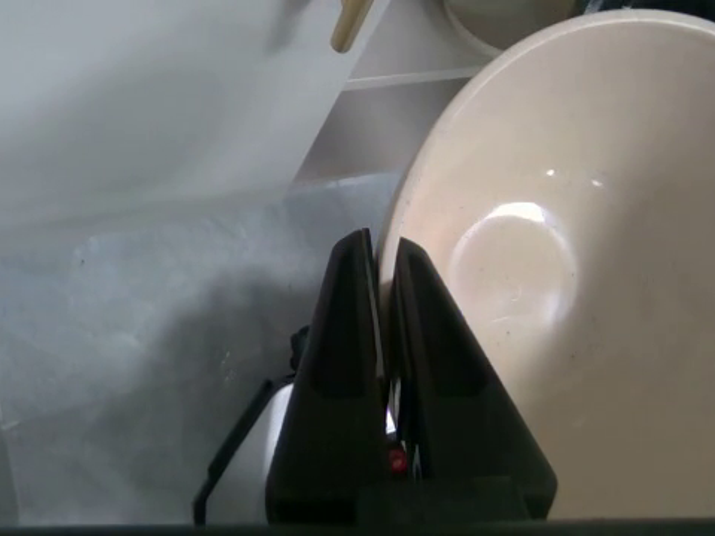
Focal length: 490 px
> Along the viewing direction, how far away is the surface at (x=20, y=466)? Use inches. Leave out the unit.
24.8
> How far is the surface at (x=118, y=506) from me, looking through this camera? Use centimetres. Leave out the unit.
68.5
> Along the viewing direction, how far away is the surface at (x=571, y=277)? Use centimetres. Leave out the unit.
17.7
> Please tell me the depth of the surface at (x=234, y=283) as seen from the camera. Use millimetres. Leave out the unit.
735
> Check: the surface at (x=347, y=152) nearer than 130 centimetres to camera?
yes
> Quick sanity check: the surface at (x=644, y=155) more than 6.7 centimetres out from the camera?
yes
